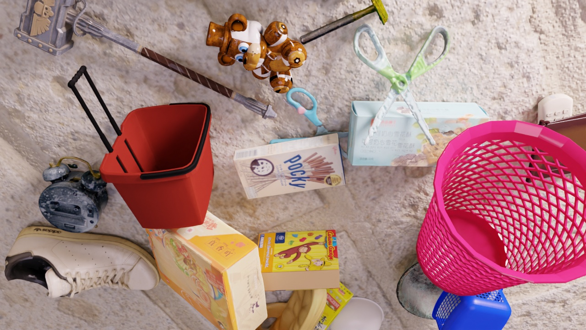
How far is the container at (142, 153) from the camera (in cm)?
52.7
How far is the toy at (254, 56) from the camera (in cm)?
50.4
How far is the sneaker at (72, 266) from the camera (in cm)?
68.3
